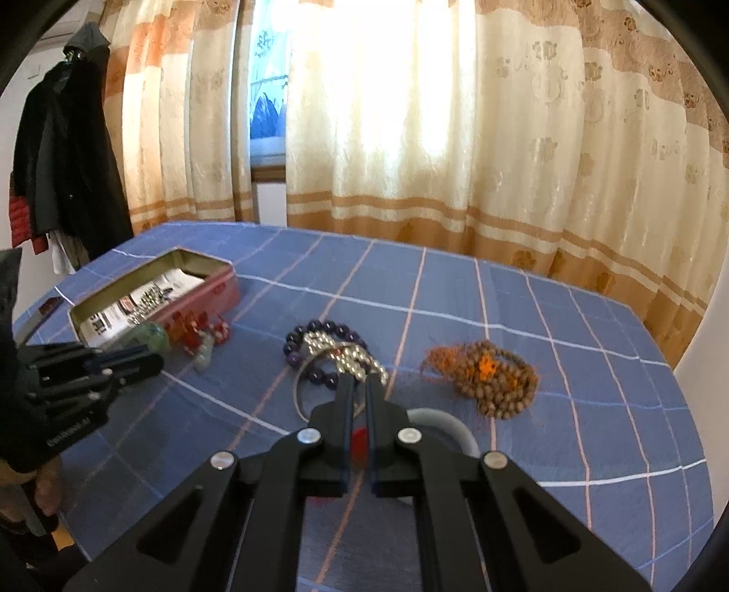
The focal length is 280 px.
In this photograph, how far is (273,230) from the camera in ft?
1.658

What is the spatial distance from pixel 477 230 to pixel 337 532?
2.587 ft

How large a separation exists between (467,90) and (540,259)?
19.95 inches

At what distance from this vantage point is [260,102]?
1234 millimetres

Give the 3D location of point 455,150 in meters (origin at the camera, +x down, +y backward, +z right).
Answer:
(-0.428, -0.619, 0.265)

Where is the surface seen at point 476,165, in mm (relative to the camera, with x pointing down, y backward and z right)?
(-395, -632, 329)

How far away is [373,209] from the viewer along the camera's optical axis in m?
0.765

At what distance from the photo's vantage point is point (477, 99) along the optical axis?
1.685 feet

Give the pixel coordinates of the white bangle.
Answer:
(449, 426)

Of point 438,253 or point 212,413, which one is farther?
point 438,253

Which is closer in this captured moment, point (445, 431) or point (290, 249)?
point (445, 431)

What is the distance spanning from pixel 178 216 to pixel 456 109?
42.91 inches

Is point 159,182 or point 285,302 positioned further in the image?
point 159,182

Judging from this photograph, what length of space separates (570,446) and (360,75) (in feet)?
2.799

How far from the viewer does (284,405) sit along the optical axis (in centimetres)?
20.1

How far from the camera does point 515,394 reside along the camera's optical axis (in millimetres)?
189

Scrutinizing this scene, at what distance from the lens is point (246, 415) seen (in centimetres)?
18.9

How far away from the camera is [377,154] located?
0.675 meters
